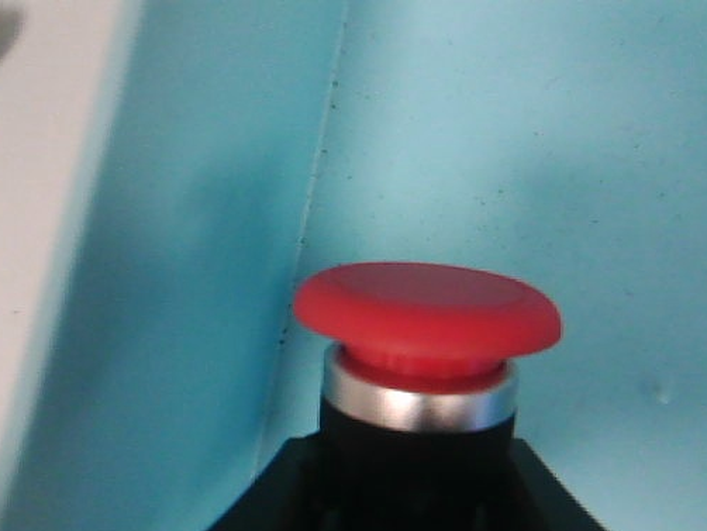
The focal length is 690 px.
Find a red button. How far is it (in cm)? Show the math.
Position in the image: (426, 320)
Endpoints: (294, 308), (559, 333)
Apparent span = sqrt((559 - 294)**2 + (333 - 308)**2) = 266 px
Actual span ~ 3.8 cm
Distance from the camera = focal length * actual span / apparent span = 690 * 3.8 / 266 = 9.9 cm
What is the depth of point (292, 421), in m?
0.208
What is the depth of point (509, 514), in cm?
9.3
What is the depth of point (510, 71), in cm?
22.0
